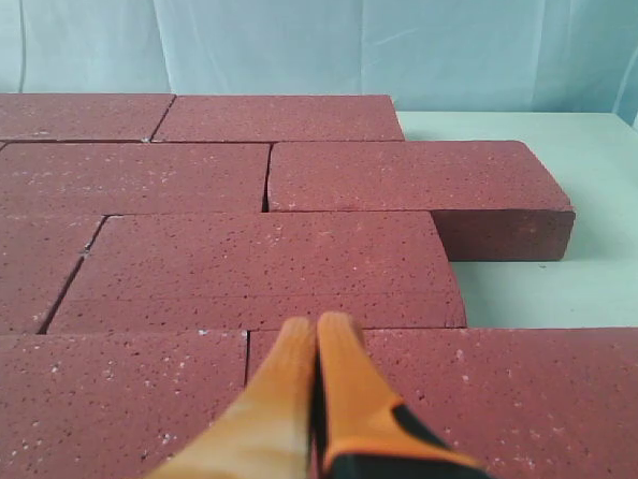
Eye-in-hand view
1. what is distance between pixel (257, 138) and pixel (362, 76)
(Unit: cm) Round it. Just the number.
24
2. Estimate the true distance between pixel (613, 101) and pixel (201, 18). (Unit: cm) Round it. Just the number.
54
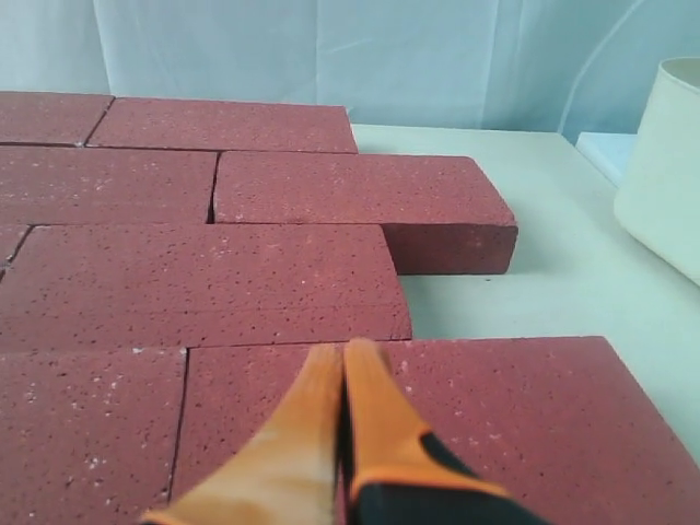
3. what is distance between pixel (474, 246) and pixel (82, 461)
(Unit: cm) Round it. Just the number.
30
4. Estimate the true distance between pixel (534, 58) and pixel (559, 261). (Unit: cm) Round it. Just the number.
33
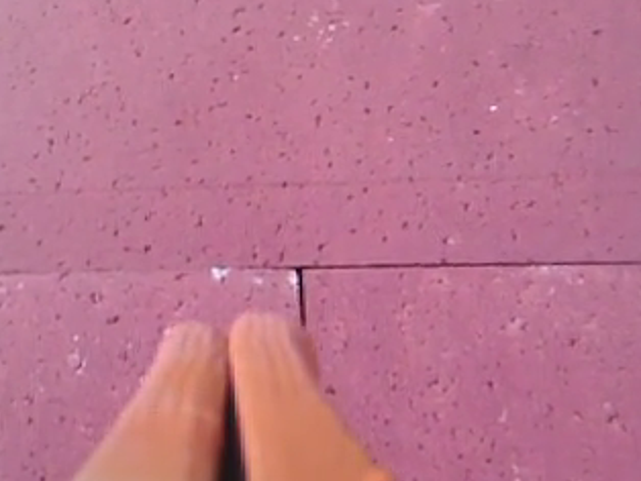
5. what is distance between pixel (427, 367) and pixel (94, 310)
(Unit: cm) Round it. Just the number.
10
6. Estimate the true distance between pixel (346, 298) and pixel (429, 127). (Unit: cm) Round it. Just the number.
6
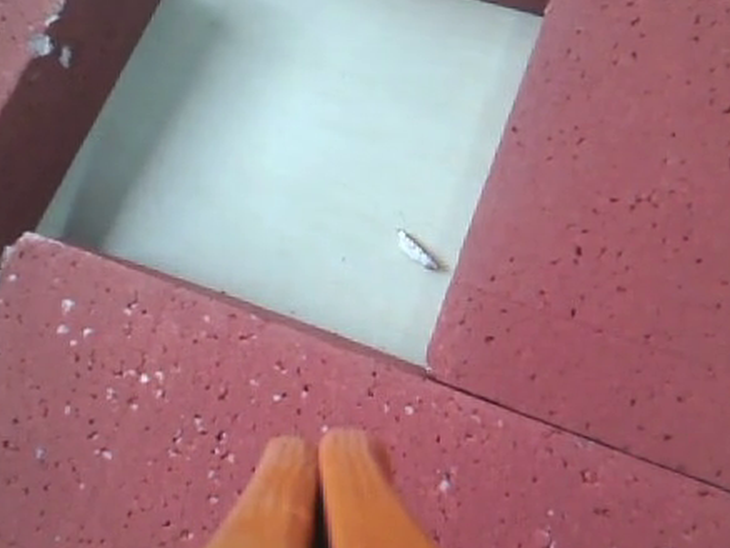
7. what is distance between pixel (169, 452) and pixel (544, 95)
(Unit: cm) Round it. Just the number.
14
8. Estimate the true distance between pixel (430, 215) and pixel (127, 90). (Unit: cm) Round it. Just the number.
12
